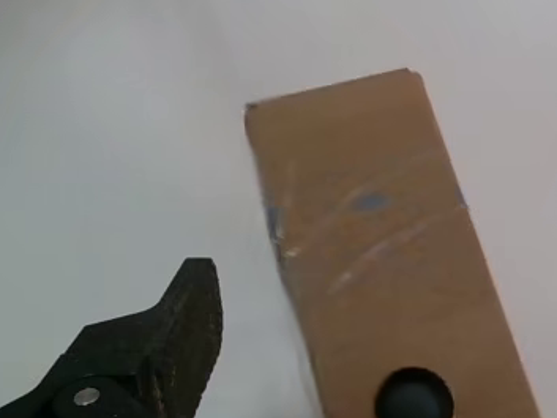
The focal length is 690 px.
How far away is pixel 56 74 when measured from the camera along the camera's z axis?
0.466 m

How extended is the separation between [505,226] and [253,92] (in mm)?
177

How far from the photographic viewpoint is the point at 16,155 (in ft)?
1.470

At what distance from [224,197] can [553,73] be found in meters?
0.224

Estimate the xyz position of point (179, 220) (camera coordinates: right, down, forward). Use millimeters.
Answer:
(-56, 7, 419)

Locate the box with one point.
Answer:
(406,333)

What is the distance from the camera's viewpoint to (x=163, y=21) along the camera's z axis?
0.472 meters

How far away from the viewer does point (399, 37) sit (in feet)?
1.477

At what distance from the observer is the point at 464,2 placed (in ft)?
1.493

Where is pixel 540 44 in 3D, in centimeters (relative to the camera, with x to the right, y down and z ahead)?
(17.3, -10.9, 43.8)

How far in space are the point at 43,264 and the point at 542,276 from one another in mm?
288

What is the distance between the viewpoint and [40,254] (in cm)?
42.1

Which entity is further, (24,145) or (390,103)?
(24,145)

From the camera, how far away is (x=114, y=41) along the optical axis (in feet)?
1.541

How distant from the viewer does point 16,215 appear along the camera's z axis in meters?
0.433

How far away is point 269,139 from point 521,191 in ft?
0.847

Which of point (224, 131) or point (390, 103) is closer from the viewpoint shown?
point (390, 103)
